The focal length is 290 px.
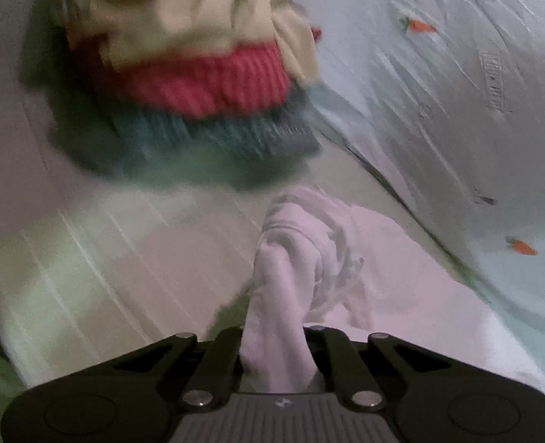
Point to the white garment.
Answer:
(298, 267)

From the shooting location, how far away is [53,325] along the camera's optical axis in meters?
0.186

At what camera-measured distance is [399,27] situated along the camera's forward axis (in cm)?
42.1

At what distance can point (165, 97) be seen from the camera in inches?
9.94

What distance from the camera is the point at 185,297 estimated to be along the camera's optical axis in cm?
26.1

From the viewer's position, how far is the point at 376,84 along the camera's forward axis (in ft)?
1.644

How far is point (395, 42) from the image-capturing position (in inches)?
17.34

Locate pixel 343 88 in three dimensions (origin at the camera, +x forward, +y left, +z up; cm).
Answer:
(52.5, -13.9, 26.9)

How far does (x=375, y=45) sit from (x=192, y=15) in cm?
40.0

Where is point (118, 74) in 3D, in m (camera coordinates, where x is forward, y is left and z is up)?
(0.237, 0.158, 0.153)

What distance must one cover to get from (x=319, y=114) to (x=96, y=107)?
1.407 ft

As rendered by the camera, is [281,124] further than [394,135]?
No

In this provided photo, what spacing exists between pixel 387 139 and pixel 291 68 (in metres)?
0.294

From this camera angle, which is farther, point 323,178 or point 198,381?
point 323,178

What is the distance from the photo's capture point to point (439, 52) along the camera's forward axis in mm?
402

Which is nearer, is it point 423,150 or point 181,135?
point 181,135

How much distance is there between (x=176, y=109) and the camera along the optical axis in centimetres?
26.1

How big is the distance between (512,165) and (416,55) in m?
0.271
